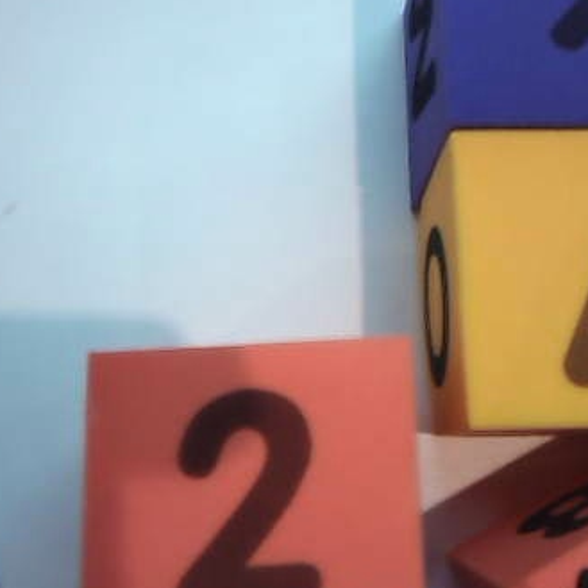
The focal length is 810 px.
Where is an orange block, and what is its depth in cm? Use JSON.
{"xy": [256, 565], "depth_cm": 11.8}
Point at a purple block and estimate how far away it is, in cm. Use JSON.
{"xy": [565, 4], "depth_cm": 14.4}
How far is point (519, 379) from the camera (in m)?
0.128
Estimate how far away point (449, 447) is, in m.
0.173
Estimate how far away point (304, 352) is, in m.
0.126
